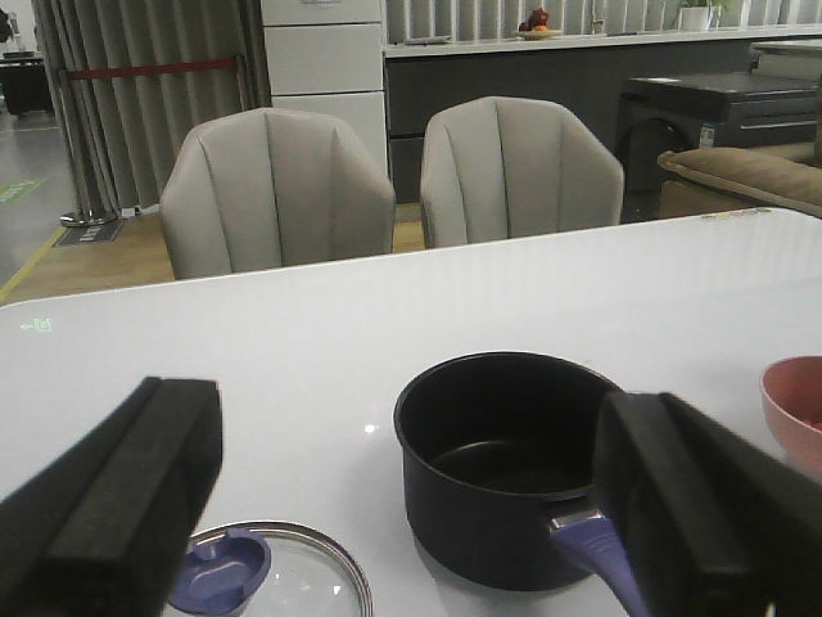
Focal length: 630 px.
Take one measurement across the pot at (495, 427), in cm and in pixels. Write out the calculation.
Physical size ~ 17.1 cm
Edge pixels: (501, 352), (528, 590)
Size in pixels = sqrt((528 - 501)**2 + (590 - 352)**2) = 240 px
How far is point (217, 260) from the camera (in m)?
1.242
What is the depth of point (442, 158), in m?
1.320
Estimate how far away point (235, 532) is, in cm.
39.2
